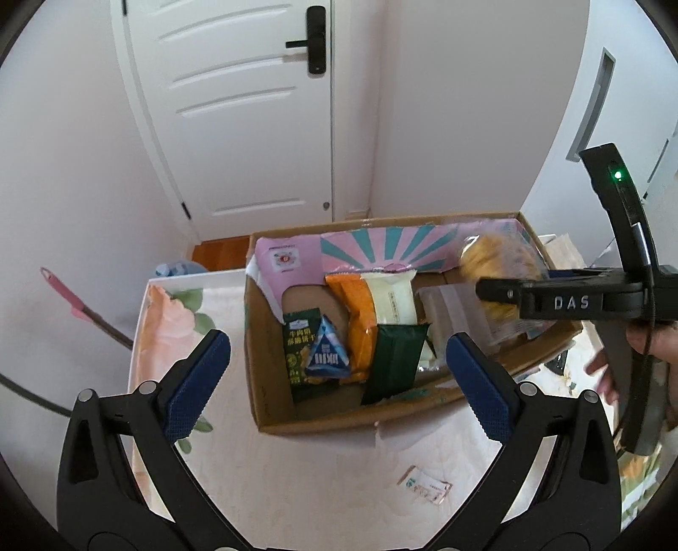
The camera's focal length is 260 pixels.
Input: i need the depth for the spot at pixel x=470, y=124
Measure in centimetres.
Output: 40.9
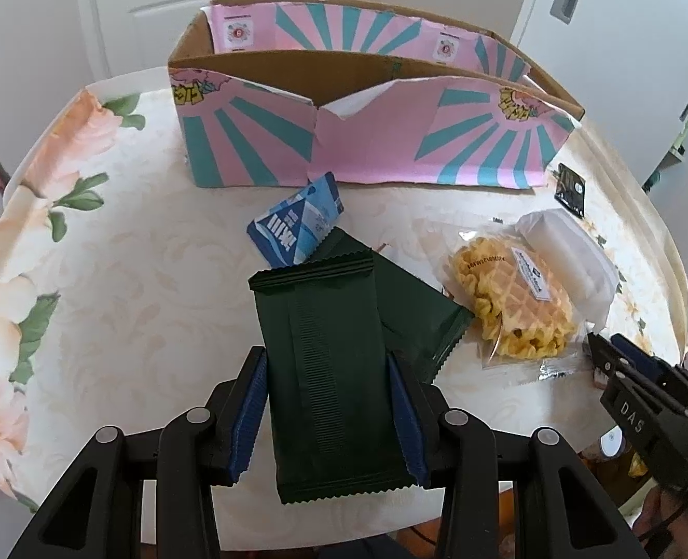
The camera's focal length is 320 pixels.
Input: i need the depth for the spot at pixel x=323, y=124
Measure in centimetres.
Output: 17.4
